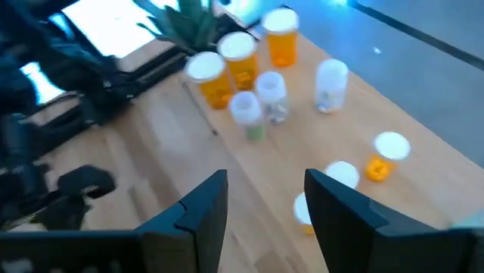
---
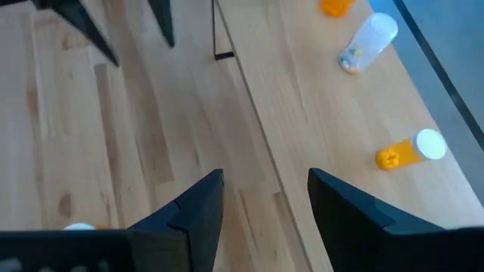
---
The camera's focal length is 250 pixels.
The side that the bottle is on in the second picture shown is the right.
